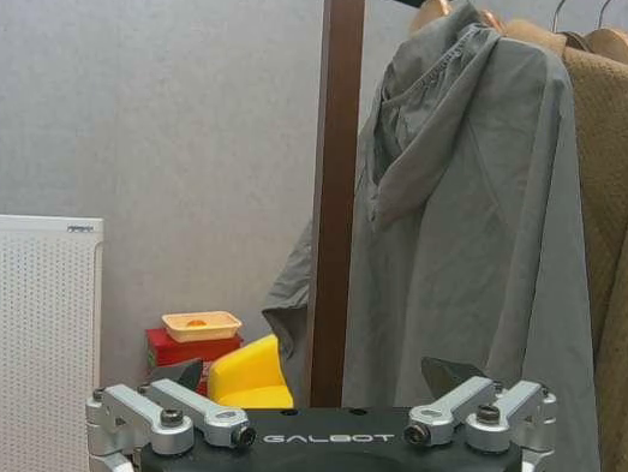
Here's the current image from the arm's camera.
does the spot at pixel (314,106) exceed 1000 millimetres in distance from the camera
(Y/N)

Y

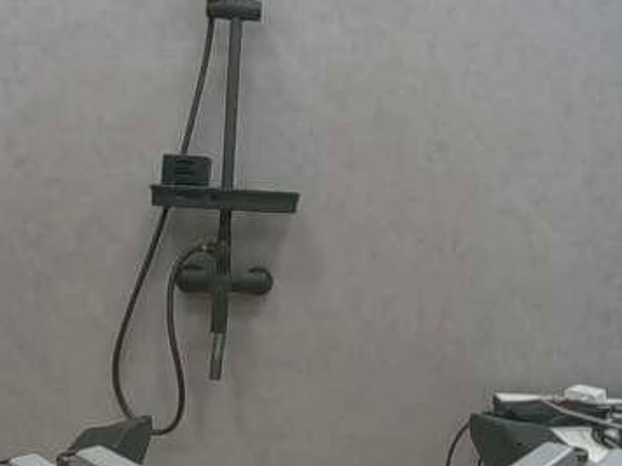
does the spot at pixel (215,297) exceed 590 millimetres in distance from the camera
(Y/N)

Y

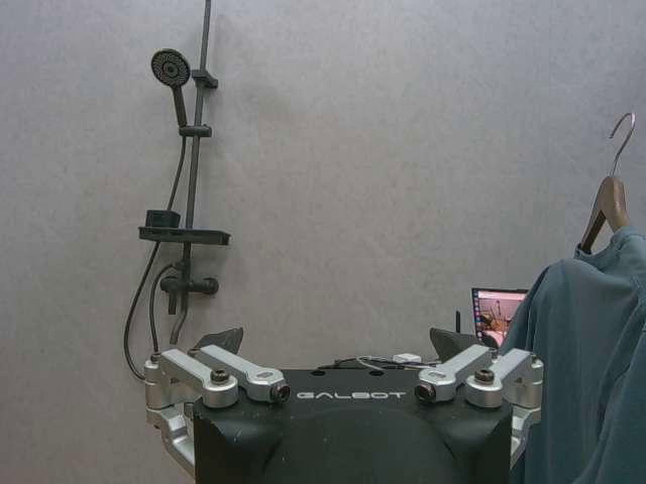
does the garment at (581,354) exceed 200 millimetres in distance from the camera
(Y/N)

Y

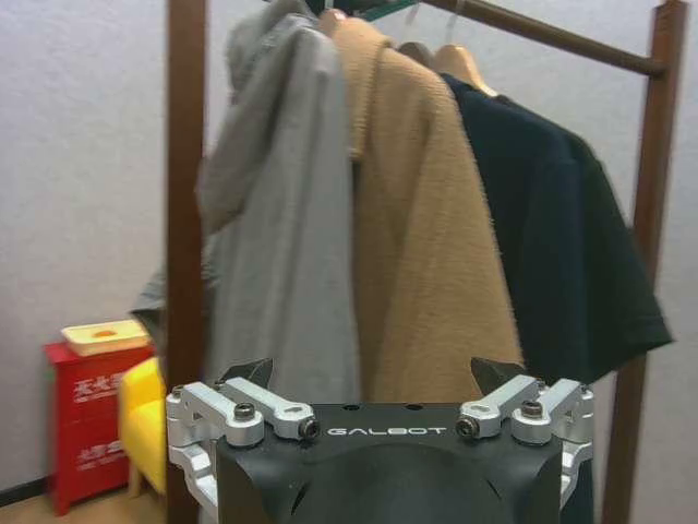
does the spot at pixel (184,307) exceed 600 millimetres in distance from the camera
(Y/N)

N

